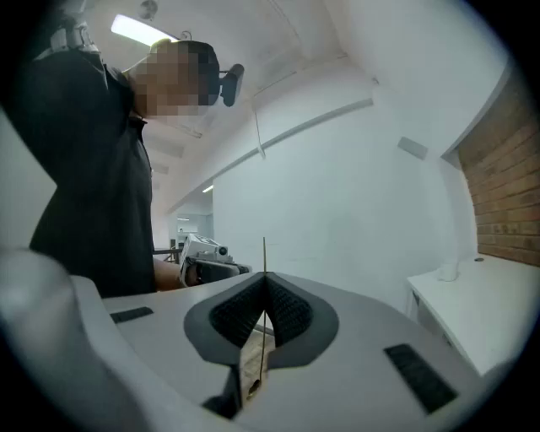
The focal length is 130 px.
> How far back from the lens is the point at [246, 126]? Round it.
154 centimeters.
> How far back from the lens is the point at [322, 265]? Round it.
97 centimeters.
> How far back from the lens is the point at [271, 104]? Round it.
134 centimeters.
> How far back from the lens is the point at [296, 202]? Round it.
114 centimeters.
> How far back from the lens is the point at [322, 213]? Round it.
101 centimeters.
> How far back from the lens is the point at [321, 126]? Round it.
104 centimeters.
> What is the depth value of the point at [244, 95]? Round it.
166 centimeters.
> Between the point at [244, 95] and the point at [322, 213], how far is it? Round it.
224 centimeters.
